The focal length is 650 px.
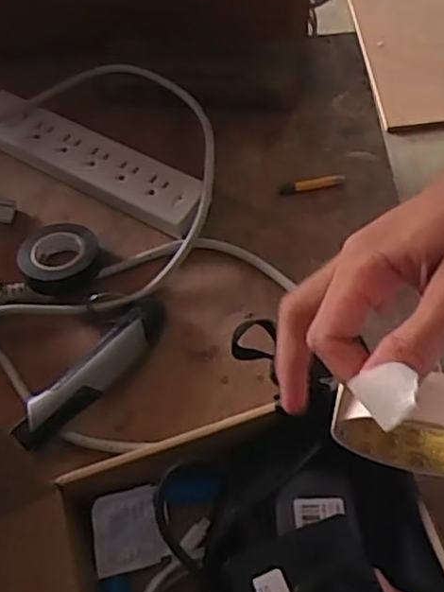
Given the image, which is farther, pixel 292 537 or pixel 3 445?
pixel 3 445

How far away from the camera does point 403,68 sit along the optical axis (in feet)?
5.808

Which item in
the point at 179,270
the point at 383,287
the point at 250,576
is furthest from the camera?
the point at 179,270

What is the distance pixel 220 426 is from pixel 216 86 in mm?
337

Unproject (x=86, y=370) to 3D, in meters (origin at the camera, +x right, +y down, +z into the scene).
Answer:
(-0.099, 0.054, 0.481)

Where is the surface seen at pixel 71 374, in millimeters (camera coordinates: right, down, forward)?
(-110, 57, 480)

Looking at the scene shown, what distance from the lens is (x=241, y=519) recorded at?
37.6 centimetres

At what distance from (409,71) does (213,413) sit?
1.555m

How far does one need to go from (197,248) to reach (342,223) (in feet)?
0.404

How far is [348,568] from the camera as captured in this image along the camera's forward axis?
1.083 ft

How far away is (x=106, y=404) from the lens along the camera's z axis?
0.488m

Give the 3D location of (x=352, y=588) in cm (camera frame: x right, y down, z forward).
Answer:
(6.4, 14.2, 32.5)

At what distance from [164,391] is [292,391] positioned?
0.575 feet

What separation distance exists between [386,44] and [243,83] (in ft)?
4.742

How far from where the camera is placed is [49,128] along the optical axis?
0.600 meters

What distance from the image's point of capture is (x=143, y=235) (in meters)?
0.558

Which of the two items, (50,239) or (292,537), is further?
(50,239)

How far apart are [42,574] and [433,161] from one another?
1505 millimetres

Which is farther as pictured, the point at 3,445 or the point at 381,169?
the point at 381,169

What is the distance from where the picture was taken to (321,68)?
24.89 inches

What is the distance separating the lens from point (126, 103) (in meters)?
0.611

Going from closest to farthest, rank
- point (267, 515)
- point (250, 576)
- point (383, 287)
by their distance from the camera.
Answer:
1. point (383, 287)
2. point (250, 576)
3. point (267, 515)

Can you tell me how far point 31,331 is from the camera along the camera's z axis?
1.714ft
